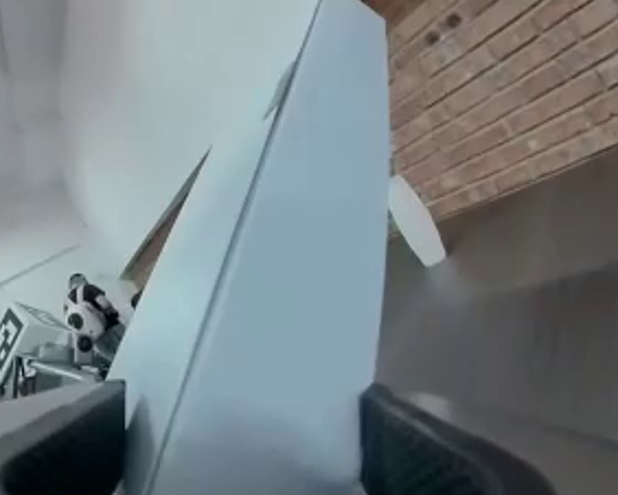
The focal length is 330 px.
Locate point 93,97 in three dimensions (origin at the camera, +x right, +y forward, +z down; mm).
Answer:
(-1499, 1870, -1079)

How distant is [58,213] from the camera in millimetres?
3531

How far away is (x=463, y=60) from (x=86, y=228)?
450.3 centimetres

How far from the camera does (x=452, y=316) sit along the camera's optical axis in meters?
0.532

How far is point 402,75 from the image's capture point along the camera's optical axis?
2.887 ft

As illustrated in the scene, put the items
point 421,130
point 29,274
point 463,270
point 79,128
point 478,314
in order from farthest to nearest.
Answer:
point 29,274 → point 79,128 → point 421,130 → point 463,270 → point 478,314

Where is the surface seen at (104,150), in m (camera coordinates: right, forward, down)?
(-1.565, 2.155, -0.759)

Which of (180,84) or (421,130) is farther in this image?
(180,84)

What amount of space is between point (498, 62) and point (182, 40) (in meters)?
1.106

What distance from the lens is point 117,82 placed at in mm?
1570

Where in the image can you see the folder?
[261,301]

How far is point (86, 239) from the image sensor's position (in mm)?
3723

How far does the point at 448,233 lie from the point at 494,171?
21.1 cm

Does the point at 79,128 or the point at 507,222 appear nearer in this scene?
the point at 507,222

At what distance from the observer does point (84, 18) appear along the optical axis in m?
1.465

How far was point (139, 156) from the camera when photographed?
5.996 ft

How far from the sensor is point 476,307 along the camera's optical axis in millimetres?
513

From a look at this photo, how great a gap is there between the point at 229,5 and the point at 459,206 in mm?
971
